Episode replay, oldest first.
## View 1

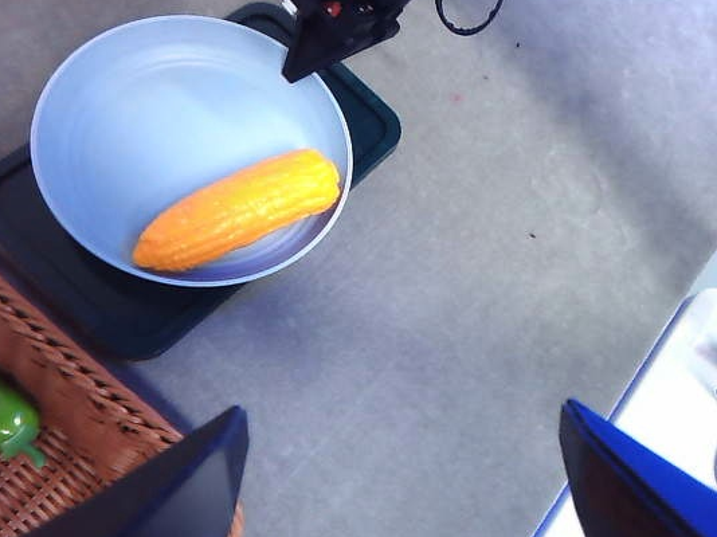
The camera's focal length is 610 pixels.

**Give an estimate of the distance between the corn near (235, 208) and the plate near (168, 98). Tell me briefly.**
Roughly 121 millimeters in a straight line.

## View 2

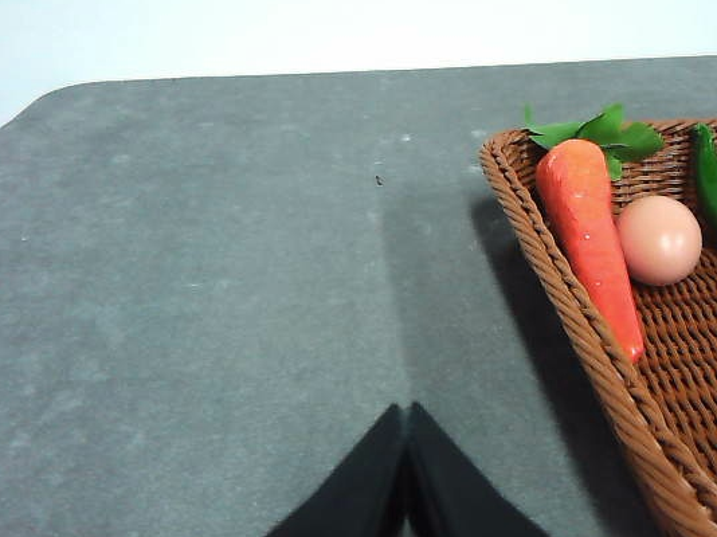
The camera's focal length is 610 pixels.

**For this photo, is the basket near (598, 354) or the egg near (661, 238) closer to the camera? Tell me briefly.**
Closer: the basket

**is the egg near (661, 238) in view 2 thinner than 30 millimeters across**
No

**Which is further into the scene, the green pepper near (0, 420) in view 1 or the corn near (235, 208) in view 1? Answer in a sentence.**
The corn, it's more distant.

